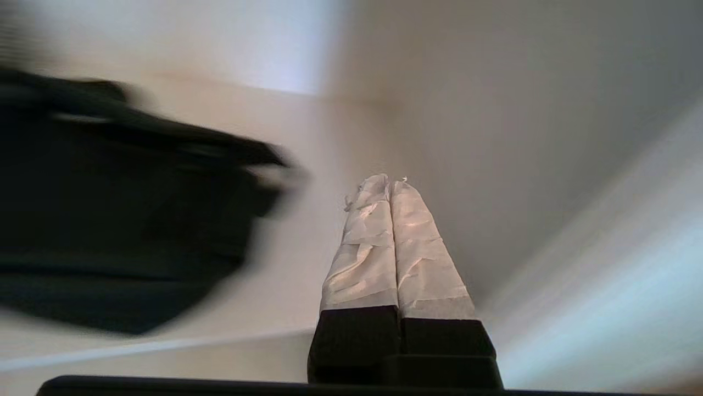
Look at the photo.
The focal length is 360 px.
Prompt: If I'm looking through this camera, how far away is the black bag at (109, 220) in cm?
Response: 30.1cm

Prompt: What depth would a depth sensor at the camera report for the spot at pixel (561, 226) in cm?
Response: 40.7cm

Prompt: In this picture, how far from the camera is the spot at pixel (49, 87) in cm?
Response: 34.7cm

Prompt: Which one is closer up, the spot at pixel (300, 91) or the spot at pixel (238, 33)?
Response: the spot at pixel (238, 33)

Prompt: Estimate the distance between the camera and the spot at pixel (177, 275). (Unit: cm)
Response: 29.2cm

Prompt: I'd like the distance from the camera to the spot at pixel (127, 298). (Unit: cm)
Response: 27.8cm

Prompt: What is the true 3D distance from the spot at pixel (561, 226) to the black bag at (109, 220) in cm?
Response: 45.7cm

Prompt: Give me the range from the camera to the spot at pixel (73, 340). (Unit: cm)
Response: 31.9cm

